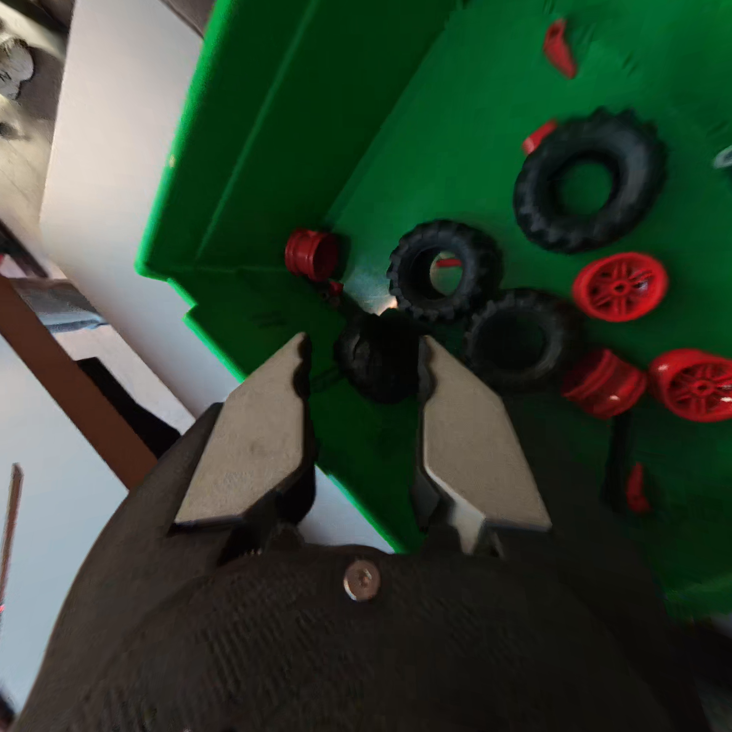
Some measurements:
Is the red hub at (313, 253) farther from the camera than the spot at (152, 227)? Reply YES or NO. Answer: YES
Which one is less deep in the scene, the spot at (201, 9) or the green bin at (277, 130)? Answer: The green bin at (277, 130) sits closer.
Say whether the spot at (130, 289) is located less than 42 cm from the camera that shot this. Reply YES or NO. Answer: YES
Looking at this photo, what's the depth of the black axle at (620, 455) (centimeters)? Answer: Maybe 17.4 cm.
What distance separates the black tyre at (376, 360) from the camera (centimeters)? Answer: 16.0 cm or so.
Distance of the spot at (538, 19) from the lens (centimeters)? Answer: 14.4 cm, roughly.
